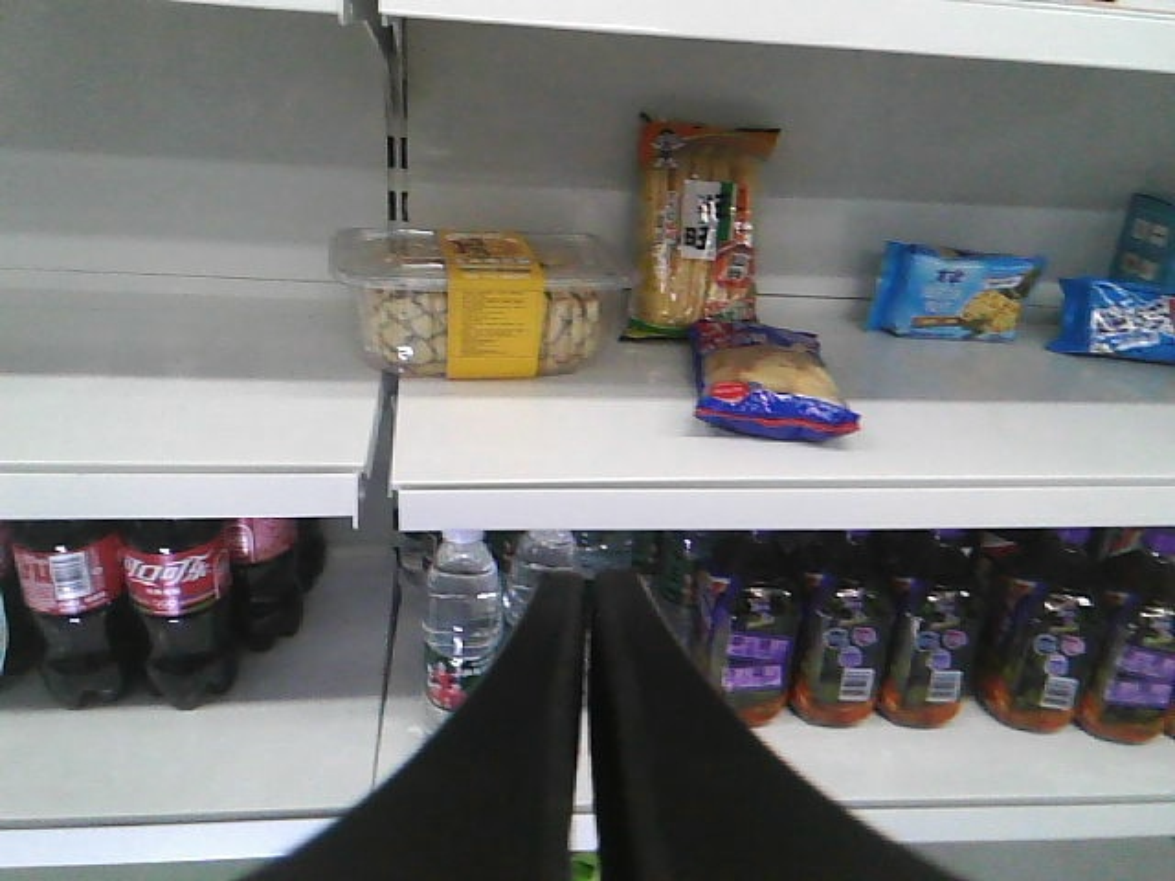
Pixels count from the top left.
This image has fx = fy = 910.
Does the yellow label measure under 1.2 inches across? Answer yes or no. No.
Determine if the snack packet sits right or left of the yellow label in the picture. right
